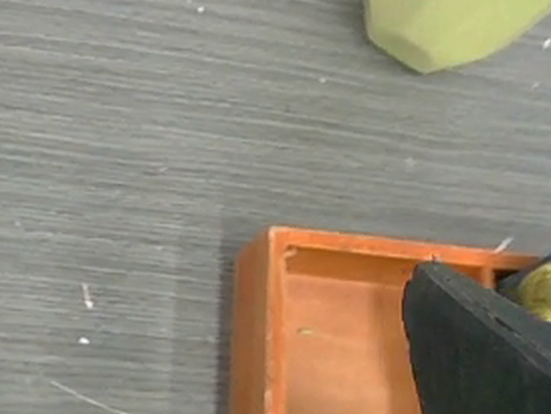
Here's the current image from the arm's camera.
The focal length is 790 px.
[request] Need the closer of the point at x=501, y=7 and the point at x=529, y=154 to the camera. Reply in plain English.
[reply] Looks like the point at x=501, y=7.
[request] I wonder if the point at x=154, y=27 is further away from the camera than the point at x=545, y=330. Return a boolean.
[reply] True
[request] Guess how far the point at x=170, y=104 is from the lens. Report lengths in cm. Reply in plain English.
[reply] 35 cm from the camera.
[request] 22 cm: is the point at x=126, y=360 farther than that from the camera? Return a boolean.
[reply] True
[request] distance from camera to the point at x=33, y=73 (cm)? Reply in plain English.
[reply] It's 33 cm away.
